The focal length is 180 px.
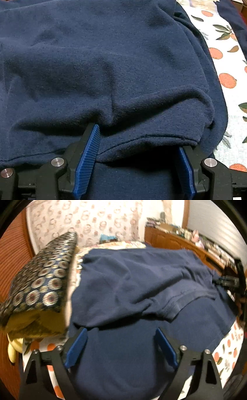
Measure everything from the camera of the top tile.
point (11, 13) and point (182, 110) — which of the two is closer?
point (182, 110)

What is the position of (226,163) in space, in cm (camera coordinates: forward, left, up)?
(12.0, -7.9, -5.2)

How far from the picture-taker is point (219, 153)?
126 mm

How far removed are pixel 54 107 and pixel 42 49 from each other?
5.4cm

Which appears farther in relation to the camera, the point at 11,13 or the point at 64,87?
the point at 11,13

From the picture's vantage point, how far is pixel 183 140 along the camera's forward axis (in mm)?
94

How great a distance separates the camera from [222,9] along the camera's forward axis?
0.822 meters

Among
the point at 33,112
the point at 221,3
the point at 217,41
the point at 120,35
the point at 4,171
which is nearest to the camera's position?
the point at 4,171

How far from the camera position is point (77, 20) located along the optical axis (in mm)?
188

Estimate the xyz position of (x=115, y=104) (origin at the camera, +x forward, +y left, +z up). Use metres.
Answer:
(0.116, 0.005, -0.003)

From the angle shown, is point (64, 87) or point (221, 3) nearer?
point (64, 87)

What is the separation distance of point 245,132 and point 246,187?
8.8 cm

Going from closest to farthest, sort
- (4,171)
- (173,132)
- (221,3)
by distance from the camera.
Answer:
(4,171) < (173,132) < (221,3)

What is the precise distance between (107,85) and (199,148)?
7.3 cm

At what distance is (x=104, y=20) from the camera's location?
0.612ft

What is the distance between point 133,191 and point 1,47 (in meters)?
0.184

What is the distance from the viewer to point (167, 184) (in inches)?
3.99

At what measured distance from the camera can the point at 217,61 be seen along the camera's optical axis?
0.626ft

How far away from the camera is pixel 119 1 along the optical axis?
7.54 inches

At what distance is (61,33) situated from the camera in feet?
0.591

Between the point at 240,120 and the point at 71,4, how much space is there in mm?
228

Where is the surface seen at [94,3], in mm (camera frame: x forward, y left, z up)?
(195, 36, 116)

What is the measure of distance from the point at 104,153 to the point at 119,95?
0.127 feet
